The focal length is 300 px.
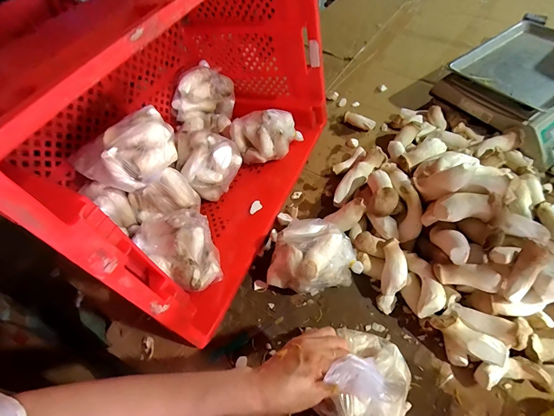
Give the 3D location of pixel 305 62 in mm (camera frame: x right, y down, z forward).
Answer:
(61, -312, 646)

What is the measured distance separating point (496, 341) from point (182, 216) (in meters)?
0.51

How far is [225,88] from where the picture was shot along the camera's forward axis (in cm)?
73.2

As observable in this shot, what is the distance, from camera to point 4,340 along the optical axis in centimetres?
86.3

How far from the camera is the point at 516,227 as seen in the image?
1.669ft

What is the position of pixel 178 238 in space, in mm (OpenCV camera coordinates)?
(-159, 48, 485)

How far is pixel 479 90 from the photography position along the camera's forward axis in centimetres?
69.1

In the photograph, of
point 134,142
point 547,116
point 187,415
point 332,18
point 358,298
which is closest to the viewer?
point 187,415

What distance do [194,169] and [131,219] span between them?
150 mm

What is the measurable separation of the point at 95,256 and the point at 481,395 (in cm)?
54.1

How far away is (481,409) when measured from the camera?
1.393 ft

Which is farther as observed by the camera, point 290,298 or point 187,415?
point 290,298

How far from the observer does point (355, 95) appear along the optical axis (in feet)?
2.80

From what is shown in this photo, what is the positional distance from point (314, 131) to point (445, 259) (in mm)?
427

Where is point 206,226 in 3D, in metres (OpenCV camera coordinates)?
(-0.132, 0.034, 0.565)

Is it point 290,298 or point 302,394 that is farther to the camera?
point 290,298

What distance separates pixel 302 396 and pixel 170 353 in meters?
0.28

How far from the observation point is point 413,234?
0.54 m

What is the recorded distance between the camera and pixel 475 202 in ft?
1.65

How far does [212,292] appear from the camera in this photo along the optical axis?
0.54 metres

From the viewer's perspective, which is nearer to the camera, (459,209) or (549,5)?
(459,209)

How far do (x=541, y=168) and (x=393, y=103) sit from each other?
369 millimetres

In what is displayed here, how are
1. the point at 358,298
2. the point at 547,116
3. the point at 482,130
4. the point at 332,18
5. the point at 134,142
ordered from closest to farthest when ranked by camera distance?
1. the point at 134,142
2. the point at 358,298
3. the point at 547,116
4. the point at 482,130
5. the point at 332,18
